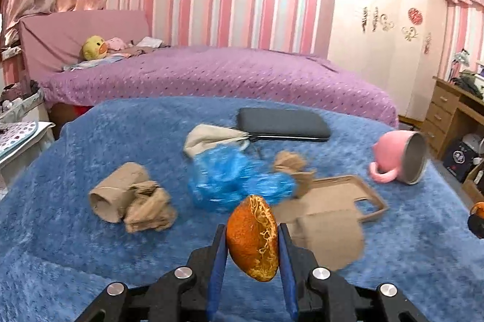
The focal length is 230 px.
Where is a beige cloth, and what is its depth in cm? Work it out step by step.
Position in the image: (203, 137)
Opposite edges: (185, 142), (246, 133)
Size in the image = √((246 − 185)² + (142 − 133)²) = 62 px
Actual size ≈ 8.5 cm
Distance from the camera = focal length × actual size / size in the image = 230 × 8.5 / 62 = 31.5 cm
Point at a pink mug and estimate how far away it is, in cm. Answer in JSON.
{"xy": [400, 152], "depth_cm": 25.6}
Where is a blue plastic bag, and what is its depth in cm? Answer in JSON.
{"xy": [224, 176], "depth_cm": 19.3}
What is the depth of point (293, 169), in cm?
21.8
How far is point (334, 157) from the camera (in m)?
0.323
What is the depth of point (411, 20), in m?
1.597
